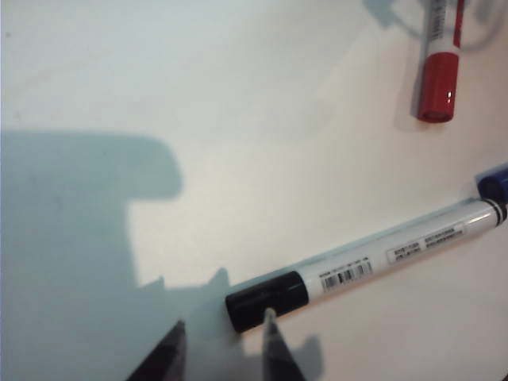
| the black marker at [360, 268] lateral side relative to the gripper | Right |
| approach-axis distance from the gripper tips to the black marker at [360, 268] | 5.3 cm |
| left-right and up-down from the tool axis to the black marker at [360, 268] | Right 5.1 cm and down 2.3 cm |
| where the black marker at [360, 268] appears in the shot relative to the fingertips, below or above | Above |
